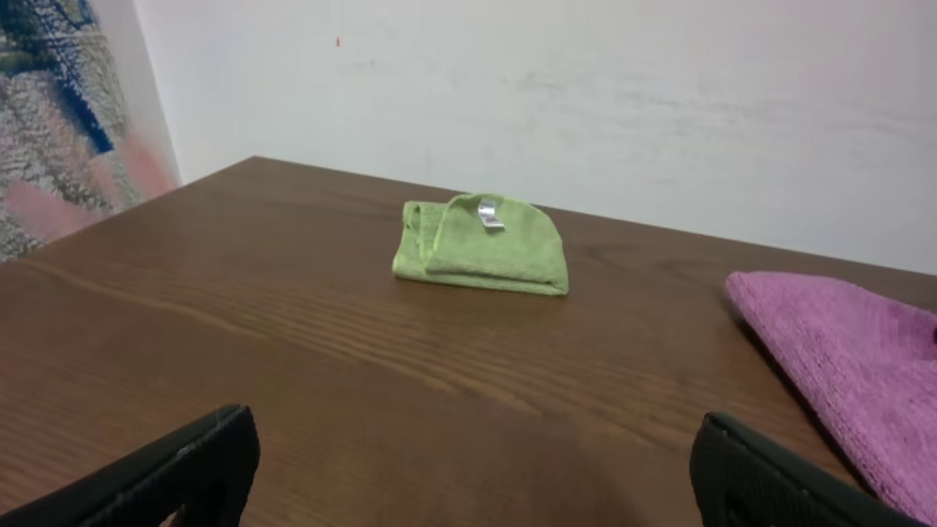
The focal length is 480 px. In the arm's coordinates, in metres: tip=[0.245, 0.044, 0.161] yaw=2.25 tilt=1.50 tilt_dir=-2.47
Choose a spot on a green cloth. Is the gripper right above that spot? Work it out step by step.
Green cloth: pixel (457, 253)
Spot straight below the gripper: below the picture
Offset right in the picture: about -0.006 m
Offset up in the picture: about 0.333 m
Picture right, in the arm's axes = (cos(yaw), sin(yaw)) = (cos(2.25), sin(2.25)) = (-0.628, 0.778)
Picture up, in the arm's axes = (-sin(yaw), cos(yaw)) = (-0.778, -0.628)
Move = offset right * picture right + offset up * picture up = -0.006 * (-0.628, 0.778) + 0.333 * (-0.778, -0.628) = (-0.255, -0.214) m
Target = tip + move = (0.245, 0.044) + (-0.255, -0.214) = (-0.010, -0.170) m
Length of the move = sqrt((-0.255)^2 + (-0.214)^2) = 0.333 m
Lined up (within 0.02 m)? 0.333 >= 0.02, so no
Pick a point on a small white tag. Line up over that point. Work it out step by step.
Small white tag: pixel (486, 205)
Spot straight below the gripper: below the picture
Offset right in the picture: about 0.022 m
Offset up in the picture: about 0.398 m
Picture right, in the arm's axes = (cos(yaw), sin(yaw)) = (cos(2.25), sin(2.25)) = (-0.628, 0.778)
Picture up, in the arm's axes = (-sin(yaw), cos(yaw)) = (-0.778, -0.628)
Move = offset right * picture right + offset up * picture up = 0.022 * (-0.628, 0.778) + 0.398 * (-0.778, -0.628) = (-0.323, -0.233) m
Target = tip + move = (0.245, 0.044) + (-0.323, -0.233) = (-0.078, -0.189) m
Length of the move = sqrt((-0.323)^2 + (-0.233)^2) = 0.398 m
Lined up already (within 0.02 m)? 0.398 >= 0.02, so no
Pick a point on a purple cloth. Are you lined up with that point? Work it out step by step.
Purple cloth: pixel (846, 338)
Spot straight below the gripper: below the picture
Offset right in the picture: about 0.300 m
Offset up in the picture: about 0.222 m
Picture right, in the arm's axes = (cos(yaw), sin(yaw)) = (cos(2.25), sin(2.25)) = (-0.628, 0.778)
Picture up, in the arm's axes = (-sin(yaw), cos(yaw)) = (-0.778, -0.628)
Move = offset right * picture right + offset up * picture up = 0.300 * (-0.628, 0.778) + 0.222 * (-0.778, -0.628) = (-0.361, 0.094) m
Target = tip + move = (0.245, 0.044) + (-0.361, 0.094) = (-0.116, 0.138) m
Length of the move = sqrt((-0.361)^2 + 0.094^2) = 0.373 m
Lined up (within 0.02 m)? 0.373 >= 0.02, so no
